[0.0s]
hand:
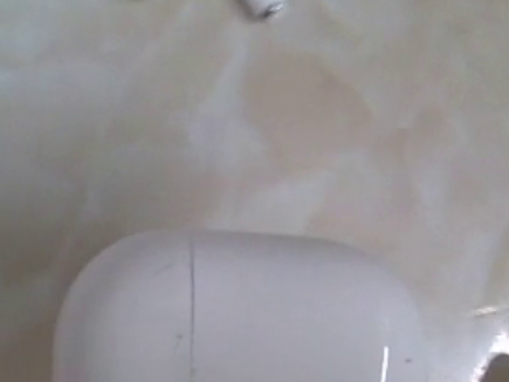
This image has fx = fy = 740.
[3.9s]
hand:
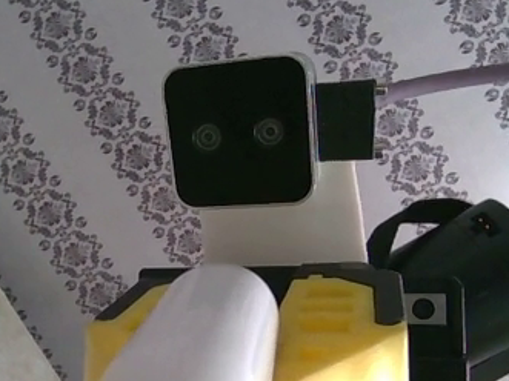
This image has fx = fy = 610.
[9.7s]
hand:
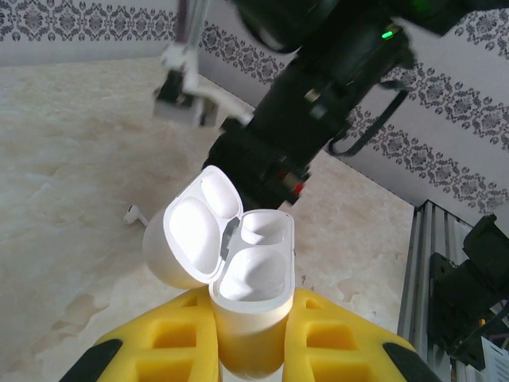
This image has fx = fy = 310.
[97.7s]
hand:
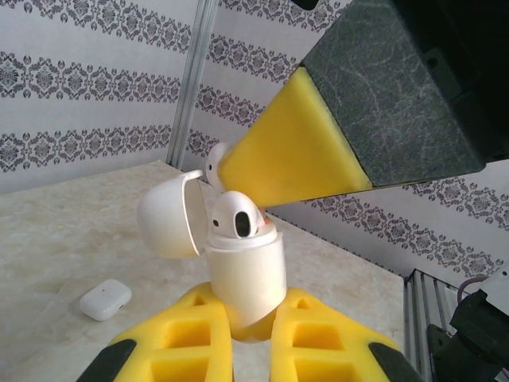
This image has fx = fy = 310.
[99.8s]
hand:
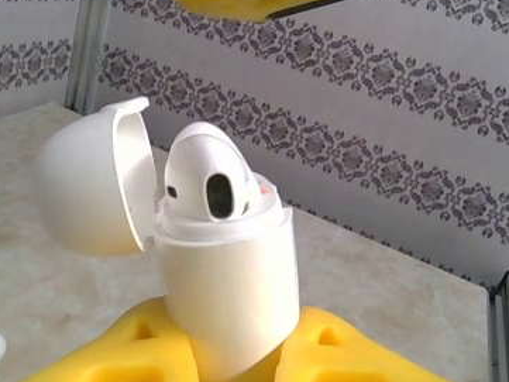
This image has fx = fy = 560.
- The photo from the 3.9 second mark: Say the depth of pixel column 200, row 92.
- 17.4 centimetres.
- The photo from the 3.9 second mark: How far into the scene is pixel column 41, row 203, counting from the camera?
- 72.7 centimetres.
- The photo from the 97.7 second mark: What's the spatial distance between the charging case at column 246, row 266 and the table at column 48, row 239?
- 51.3 centimetres.
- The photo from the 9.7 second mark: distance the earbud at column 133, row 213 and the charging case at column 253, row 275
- 30.8 centimetres.
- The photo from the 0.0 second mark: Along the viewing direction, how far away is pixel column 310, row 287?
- 8.0 centimetres.
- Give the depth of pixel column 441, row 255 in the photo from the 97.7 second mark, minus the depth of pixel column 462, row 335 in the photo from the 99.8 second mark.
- 9.5 centimetres.
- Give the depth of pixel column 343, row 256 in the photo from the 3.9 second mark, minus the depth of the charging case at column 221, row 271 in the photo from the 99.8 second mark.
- 11.5 centimetres.
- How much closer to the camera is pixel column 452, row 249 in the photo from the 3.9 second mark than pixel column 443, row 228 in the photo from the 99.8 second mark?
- 56.4 centimetres.
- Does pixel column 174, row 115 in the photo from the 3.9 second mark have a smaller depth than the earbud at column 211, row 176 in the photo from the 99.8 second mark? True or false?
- False.
